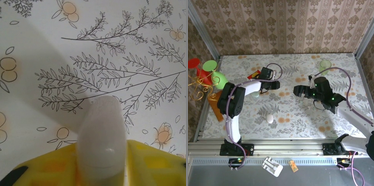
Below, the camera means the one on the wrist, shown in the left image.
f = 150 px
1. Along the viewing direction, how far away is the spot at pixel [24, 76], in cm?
10.4cm
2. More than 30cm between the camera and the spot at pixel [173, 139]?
no
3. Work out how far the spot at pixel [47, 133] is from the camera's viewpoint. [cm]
10.5cm
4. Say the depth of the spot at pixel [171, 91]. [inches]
5.6in
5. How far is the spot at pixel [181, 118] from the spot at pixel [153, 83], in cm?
4.7cm
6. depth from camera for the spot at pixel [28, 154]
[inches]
4.0in
